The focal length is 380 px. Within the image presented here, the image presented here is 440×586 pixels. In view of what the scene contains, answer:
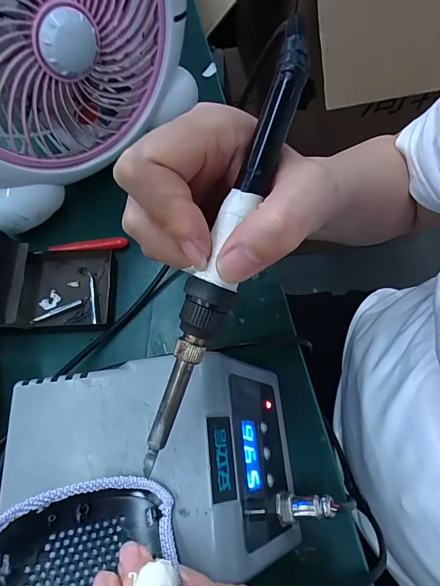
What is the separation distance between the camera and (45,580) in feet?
0.52

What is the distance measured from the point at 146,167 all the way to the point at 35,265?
0.24 m

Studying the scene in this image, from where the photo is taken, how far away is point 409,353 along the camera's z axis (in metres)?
0.34

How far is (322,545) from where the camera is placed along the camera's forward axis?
253 mm

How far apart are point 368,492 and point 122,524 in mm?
253

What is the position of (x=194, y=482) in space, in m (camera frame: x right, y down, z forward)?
(-0.013, 0.095, 0.189)

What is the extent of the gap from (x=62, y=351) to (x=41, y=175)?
0.15 m

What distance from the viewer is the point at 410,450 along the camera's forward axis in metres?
0.30

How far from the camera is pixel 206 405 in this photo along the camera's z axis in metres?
0.20

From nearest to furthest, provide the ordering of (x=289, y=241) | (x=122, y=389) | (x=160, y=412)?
(x=289, y=241) → (x=160, y=412) → (x=122, y=389)

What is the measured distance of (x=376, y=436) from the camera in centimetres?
33.4

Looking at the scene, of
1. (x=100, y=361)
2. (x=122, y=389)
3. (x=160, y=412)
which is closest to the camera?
(x=160, y=412)

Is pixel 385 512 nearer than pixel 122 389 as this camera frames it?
No

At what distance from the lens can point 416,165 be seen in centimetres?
30.2

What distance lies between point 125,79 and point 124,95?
1.2 cm

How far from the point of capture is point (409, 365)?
0.33 metres

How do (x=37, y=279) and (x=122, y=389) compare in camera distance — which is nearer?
(x=122, y=389)

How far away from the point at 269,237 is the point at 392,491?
0.29 metres

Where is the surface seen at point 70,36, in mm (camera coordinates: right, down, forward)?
(-101, -173, 255)

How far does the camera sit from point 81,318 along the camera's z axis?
12.44 inches

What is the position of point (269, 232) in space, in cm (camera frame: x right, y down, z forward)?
(1.9, -2.3, 14.0)

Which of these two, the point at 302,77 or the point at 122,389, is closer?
the point at 302,77

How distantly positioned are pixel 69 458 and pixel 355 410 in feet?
0.89
